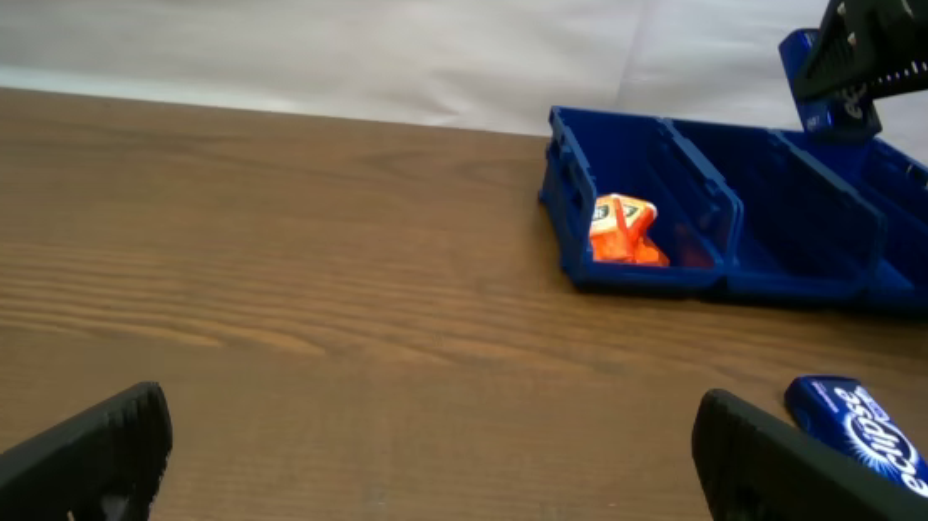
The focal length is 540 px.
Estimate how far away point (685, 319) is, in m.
0.373
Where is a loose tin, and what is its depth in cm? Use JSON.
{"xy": [858, 419], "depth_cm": 28.1}
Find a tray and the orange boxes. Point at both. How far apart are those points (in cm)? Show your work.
Tray: at (568, 211), depth ≈ 40.0 cm
Orange boxes: at (622, 232), depth ≈ 38.6 cm
Gap in the image plane ≈ 3.8 cm
Depth gap = 40.0 − 38.6 = 1.4 cm
Total distance = √(gap in the image plane² + depth gap²) = √(3.8² + 1.4²) = 4.0 cm
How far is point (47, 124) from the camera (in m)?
0.539
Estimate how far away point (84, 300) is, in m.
0.338
